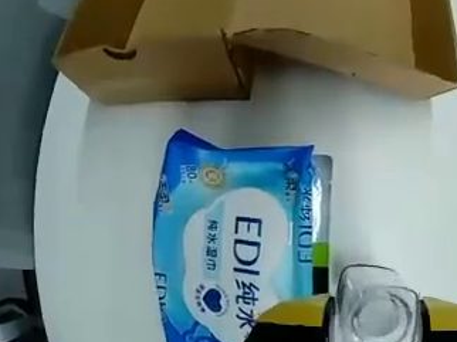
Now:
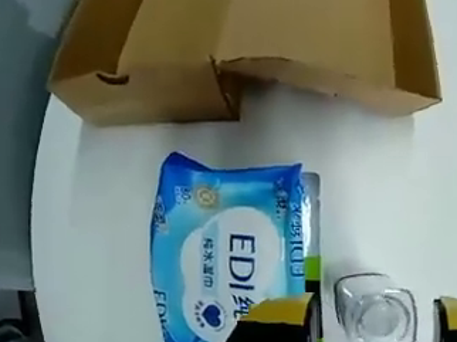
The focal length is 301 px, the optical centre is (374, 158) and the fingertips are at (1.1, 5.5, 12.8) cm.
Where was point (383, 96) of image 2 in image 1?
[404, 76]
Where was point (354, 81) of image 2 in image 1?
[374, 59]
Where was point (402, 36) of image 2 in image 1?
[422, 18]
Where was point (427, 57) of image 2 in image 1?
[448, 40]
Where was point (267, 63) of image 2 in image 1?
[282, 35]
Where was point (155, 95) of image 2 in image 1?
[164, 71]
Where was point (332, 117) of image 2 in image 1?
[348, 98]
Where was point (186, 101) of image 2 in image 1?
[196, 78]
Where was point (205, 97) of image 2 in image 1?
[215, 73]
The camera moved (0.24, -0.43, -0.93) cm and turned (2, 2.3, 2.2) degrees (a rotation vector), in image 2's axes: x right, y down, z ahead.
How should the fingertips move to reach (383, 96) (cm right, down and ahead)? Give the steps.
Same point in image 1: (404, 76)
Lens distortion: small
Without the rotation = (404, 76) rotated by (-2, -2.3, -2.2) degrees = (389, 87)
Parallax in y = 87 - 96 = -9 px, too small to triangulate
Estimated depth ≈ 20.4 cm
Right of the camera = (x - centre x) × depth / focal length = (383 - 374) × 20.4 / 301 = 0.6 cm
Down from the camera = (y - centre y) × depth / focal length = (96 - 158) × 20.4 / 301 = -4.2 cm
Offset = (right, down, depth) - fingertips = (0.6, -4.2, 20.4) - (1.1, 5.5, 12.8) = (-0.5, -9.7, 7.6) cm
Is that point where the fingertips would close? no
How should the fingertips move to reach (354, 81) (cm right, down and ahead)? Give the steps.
Same point in image 1: (374, 59)
Lens distortion: too large to triangulate
Estimated depth ≈ 17.4 cm
Right of the camera = (x - centre x) × depth / focal length = (354 - 374) × 17.4 / 301 = -1.2 cm
Down from the camera = (y - centre y) × depth / focal length = (81 - 158) × 17.4 / 301 = -4.5 cm
Offset = (right, down, depth) - fingertips = (-1.2, -4.5, 17.4) - (1.1, 5.5, 12.8) = (-2.3, -10.0, 4.6) cm
Is that point where the fingertips would close? no
